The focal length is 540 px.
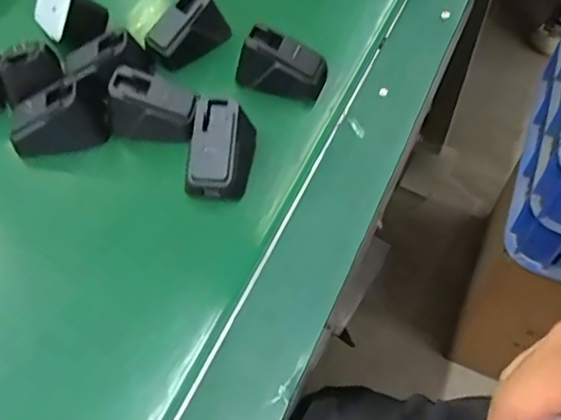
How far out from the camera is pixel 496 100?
1324 millimetres

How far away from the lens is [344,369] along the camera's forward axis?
1013 millimetres

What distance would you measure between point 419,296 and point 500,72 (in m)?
0.563

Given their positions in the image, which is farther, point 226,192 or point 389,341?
point 389,341

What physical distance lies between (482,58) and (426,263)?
50.8 cm

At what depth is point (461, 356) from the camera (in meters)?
1.001

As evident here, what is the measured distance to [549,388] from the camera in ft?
0.824

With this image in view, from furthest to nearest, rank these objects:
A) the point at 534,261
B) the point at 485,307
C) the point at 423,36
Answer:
1. the point at 485,307
2. the point at 534,261
3. the point at 423,36

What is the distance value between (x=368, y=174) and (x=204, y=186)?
237 mm

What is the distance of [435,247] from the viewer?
115.0 cm

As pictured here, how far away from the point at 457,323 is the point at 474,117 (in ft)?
1.938

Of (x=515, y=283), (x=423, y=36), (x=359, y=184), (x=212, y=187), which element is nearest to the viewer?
(x=212, y=187)

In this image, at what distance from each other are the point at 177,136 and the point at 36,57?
0.122 metres

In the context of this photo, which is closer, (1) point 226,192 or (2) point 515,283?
(1) point 226,192

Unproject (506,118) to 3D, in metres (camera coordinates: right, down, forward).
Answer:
(0.570, -0.231, 1.350)

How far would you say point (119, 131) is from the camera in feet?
1.360

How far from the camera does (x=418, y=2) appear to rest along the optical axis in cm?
48.9

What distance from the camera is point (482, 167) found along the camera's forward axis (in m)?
1.201

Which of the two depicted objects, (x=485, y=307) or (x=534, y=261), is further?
(x=485, y=307)

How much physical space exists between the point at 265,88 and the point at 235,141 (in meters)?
0.078

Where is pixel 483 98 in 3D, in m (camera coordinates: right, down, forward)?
(0.506, -0.277, 1.337)

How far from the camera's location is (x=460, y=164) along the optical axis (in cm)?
119.5

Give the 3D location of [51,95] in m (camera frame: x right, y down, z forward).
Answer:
(-0.169, -0.085, 0.402)
